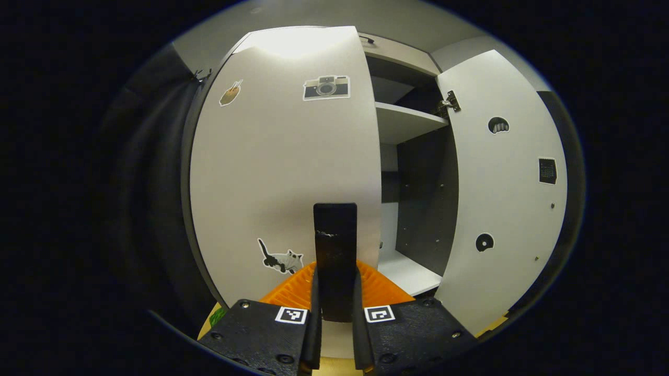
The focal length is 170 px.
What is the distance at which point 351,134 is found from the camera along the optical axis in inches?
5.68

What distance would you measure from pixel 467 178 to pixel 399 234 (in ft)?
1.199

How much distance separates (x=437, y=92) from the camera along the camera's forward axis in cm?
28.4

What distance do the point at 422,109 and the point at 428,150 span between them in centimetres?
13.5

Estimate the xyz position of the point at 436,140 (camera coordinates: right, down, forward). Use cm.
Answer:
(25.8, -14.4, 34.5)

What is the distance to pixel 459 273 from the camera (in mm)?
243

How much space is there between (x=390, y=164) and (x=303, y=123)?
452 millimetres

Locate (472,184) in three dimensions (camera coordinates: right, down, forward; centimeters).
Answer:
(26.8, -1.4, 24.2)

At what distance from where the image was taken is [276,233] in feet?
0.506

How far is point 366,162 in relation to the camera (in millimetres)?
144

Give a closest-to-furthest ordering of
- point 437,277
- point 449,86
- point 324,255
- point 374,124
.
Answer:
point 324,255, point 374,124, point 449,86, point 437,277

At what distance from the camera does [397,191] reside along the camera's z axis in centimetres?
55.3

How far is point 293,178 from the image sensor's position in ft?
0.490

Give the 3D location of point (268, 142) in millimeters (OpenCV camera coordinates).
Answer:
(-65, -54, 150)

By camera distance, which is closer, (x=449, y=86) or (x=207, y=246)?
(x=207, y=246)

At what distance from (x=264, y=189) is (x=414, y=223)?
458 millimetres

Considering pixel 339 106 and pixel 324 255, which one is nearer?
pixel 324 255

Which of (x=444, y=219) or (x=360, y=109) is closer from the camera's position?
(x=360, y=109)

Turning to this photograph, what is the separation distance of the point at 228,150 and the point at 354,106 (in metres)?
0.146

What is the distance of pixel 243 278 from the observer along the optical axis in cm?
16.4

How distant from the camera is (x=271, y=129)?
0.150 meters

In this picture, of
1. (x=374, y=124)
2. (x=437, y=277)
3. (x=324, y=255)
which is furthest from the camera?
(x=437, y=277)

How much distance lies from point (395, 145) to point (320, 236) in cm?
52.8
